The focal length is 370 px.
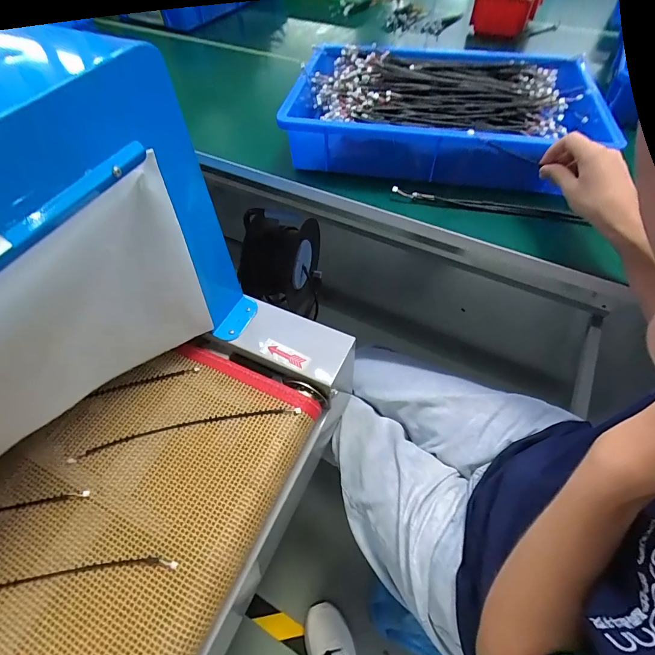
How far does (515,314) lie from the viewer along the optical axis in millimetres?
1287

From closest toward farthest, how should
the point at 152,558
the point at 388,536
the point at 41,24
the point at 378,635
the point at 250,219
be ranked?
1. the point at 152,558
2. the point at 388,536
3. the point at 378,635
4. the point at 250,219
5. the point at 41,24

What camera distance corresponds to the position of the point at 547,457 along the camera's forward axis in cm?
42.7

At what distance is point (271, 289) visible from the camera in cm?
125.1

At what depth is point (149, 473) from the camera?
0.43m

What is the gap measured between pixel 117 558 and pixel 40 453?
0.561 ft

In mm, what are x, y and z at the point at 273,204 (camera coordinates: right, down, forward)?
(-221, -497, 1499)

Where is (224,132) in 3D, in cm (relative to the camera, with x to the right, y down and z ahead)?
(-29.2, -55.4, 105.1)

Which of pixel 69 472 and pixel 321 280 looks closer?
pixel 69 472

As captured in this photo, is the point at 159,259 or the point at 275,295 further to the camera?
the point at 275,295

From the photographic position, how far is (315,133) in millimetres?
506

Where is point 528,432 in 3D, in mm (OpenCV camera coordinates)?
(273, 143, 502)

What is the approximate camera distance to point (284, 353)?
51.2 centimetres

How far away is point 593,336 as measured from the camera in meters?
1.08

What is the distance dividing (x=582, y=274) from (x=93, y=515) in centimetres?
62.0

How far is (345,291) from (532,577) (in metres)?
1.14

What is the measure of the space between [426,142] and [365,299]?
2.896 feet

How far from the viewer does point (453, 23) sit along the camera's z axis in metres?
0.87

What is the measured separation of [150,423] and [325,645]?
630mm

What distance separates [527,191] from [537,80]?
0.22 metres

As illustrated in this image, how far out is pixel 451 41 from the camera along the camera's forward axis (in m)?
0.87

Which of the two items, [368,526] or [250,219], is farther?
[250,219]

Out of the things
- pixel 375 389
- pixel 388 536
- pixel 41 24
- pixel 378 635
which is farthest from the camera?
pixel 41 24
